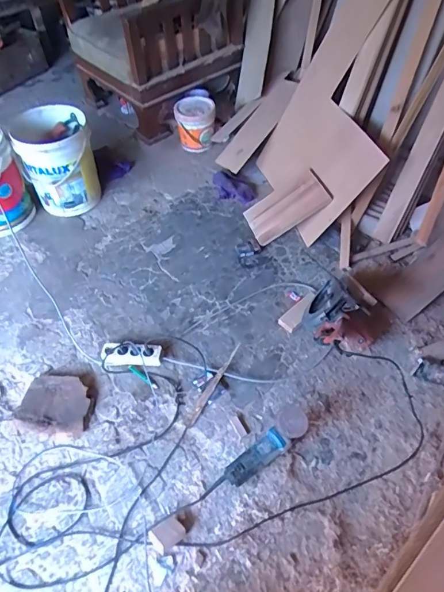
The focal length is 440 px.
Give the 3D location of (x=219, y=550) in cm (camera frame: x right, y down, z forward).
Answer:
(-0.7, 64.5, 111.9)

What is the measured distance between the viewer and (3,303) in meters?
1.643

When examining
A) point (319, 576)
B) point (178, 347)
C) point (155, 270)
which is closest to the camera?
point (319, 576)

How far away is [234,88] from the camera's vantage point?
2460 mm

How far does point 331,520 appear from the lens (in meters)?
1.150

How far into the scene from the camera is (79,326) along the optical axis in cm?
158.9

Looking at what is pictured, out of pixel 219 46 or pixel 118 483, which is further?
pixel 219 46

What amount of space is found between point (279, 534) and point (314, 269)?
36.88 inches

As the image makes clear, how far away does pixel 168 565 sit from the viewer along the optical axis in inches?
43.34

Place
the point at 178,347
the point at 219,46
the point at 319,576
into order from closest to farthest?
the point at 319,576 → the point at 178,347 → the point at 219,46

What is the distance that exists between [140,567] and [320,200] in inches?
53.62

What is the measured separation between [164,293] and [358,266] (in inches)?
29.42

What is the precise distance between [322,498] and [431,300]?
78.5 centimetres

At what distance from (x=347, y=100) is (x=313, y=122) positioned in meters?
0.184

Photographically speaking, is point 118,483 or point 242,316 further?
point 242,316

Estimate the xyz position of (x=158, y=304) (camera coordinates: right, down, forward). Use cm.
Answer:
(-23.2, 3.3, 161.4)

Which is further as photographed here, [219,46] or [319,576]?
[219,46]

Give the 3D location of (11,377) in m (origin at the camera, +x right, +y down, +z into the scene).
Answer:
(-0.692, 0.270, 1.454)

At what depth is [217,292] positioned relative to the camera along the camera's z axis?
5.428ft

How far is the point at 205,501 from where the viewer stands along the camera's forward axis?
117.6 cm

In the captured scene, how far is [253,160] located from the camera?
6.690 ft

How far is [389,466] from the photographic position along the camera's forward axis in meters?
1.228

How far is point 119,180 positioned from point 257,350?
1134 mm
